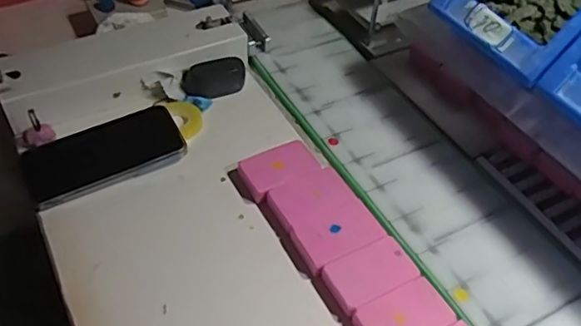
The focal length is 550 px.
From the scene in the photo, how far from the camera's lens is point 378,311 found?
0.408 m

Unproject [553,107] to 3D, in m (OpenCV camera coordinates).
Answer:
(0.207, -0.044, 0.430)

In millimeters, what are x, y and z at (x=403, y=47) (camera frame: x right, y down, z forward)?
(138, -141, 667)

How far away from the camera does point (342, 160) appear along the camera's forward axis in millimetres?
526

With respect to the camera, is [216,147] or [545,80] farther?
[216,147]

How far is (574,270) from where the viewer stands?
18.00 inches

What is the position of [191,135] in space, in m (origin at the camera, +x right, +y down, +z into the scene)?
(-0.100, -0.028, 0.551)

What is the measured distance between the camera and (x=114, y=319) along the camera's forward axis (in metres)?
0.420

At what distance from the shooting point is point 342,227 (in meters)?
0.457

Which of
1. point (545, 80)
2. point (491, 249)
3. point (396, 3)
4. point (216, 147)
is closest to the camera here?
point (545, 80)

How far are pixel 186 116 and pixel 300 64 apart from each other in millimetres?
149

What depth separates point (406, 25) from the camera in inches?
26.13

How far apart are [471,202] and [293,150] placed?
171 mm

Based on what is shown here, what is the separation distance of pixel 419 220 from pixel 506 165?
131mm

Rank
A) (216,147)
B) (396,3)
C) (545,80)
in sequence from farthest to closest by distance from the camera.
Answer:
(396,3)
(216,147)
(545,80)

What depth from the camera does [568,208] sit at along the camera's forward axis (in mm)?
507

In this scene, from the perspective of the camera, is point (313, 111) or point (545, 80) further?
point (313, 111)

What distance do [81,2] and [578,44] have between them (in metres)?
0.603

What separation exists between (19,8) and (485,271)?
630 mm

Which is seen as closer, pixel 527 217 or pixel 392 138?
pixel 527 217

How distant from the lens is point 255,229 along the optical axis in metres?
0.481

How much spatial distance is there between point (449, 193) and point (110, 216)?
30.6 cm

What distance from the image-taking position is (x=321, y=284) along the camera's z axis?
17.25 inches
